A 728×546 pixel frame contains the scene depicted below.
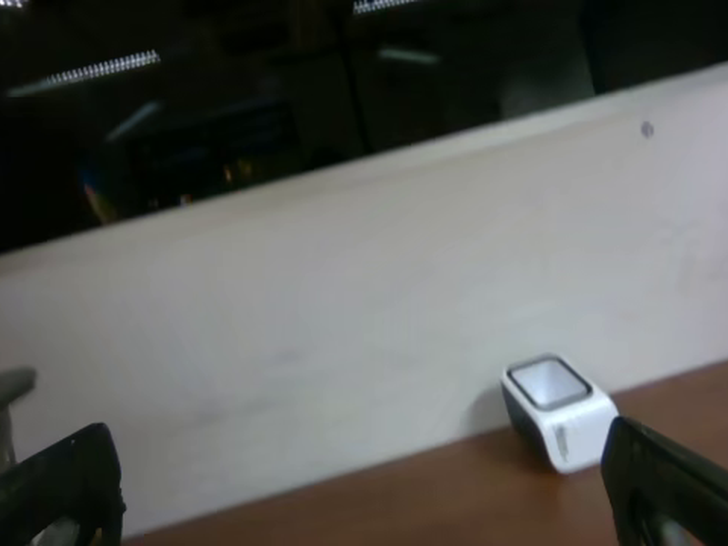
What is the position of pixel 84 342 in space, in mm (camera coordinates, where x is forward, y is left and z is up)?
(609, 348, -86)

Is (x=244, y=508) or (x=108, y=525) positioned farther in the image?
(x=244, y=508)

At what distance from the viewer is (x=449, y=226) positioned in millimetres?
631

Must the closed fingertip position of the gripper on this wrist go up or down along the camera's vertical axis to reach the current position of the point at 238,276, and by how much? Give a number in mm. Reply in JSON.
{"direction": "up", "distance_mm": 29}

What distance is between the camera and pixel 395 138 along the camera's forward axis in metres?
0.633

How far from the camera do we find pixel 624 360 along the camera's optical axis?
2.191 ft

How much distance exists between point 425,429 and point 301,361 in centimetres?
19.0

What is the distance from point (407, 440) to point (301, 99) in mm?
464

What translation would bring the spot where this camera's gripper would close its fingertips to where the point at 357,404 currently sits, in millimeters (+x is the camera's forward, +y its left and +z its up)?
(549, 8, -138)

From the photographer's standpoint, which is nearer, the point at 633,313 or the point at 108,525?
the point at 108,525

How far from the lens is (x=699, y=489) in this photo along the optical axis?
0.222 ft

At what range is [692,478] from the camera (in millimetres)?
70

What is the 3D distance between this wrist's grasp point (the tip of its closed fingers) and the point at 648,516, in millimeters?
50

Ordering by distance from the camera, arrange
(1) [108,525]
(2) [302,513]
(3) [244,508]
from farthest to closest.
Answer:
1. (3) [244,508]
2. (2) [302,513]
3. (1) [108,525]

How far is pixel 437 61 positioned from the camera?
2.056 feet

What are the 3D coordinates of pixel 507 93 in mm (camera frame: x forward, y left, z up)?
(636, -185, 233)

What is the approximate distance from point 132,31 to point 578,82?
569mm

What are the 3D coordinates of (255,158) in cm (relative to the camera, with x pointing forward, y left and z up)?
(62.5, 13.8, 14.5)

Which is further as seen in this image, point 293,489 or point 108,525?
point 293,489

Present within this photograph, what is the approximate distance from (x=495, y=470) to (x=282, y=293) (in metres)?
0.329

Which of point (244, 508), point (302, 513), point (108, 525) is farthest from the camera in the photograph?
point (244, 508)

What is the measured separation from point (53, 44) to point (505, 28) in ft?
1.852

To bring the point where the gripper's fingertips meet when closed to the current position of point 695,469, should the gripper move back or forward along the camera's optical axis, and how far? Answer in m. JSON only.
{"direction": "back", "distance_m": 0.025}

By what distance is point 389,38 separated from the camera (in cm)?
62.0

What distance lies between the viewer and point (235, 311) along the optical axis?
620 millimetres

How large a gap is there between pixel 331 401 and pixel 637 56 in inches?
23.82

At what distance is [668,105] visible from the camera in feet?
2.094
